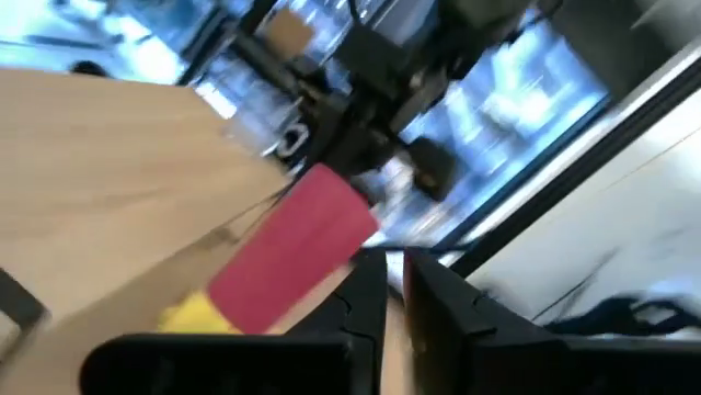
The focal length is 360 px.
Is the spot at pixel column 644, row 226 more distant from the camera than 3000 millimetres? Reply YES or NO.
NO.
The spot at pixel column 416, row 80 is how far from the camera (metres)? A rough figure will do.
0.27 metres.
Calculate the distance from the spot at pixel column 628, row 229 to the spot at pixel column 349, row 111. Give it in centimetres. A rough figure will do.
250 centimetres.
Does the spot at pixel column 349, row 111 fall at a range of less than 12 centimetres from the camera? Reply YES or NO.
NO.
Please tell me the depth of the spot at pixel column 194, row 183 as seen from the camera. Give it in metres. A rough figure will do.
0.34 metres.
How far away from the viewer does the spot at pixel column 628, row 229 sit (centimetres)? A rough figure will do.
214 centimetres.
